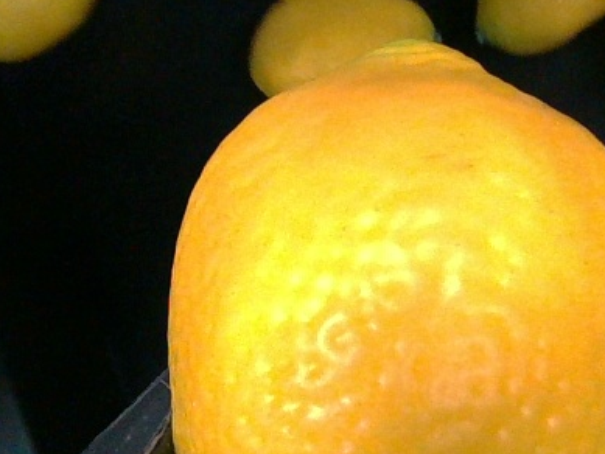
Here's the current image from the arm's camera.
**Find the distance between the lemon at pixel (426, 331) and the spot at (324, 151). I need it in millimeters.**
21 millimeters

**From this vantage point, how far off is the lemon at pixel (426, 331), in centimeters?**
5.8 centimeters

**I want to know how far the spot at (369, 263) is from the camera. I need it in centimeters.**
6.0 centimeters

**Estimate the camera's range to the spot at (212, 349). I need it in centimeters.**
6.6 centimeters

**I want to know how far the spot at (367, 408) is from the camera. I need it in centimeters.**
6.0 centimeters

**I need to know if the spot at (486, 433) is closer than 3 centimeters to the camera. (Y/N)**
N

